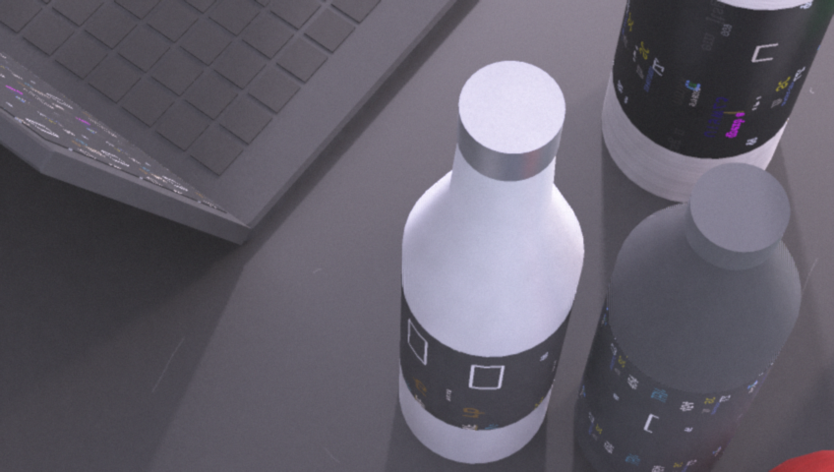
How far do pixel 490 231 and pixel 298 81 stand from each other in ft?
0.782

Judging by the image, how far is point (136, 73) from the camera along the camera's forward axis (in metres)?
0.743

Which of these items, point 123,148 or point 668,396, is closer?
point 668,396

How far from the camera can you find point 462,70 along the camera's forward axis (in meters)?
0.760

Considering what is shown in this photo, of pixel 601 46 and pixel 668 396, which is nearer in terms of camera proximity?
pixel 668 396

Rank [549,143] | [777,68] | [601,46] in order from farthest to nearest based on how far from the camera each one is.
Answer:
1. [601,46]
2. [777,68]
3. [549,143]

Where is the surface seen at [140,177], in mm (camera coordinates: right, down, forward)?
(-98, -21, 613)

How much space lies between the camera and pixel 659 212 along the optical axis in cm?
57.6

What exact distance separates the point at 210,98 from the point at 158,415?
0.139 m

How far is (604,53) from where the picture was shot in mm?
765

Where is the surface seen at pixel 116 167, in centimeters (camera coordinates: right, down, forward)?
(-10.3, -2.3, 59.2)

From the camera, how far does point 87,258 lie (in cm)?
71.8

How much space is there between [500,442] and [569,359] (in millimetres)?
58

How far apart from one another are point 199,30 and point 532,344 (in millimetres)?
252

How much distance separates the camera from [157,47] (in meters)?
0.748

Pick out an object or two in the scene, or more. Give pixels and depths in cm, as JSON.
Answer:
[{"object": "bottle", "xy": [490, 273], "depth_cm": 54.0}]

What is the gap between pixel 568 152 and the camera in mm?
744

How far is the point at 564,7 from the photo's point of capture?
2.544 feet
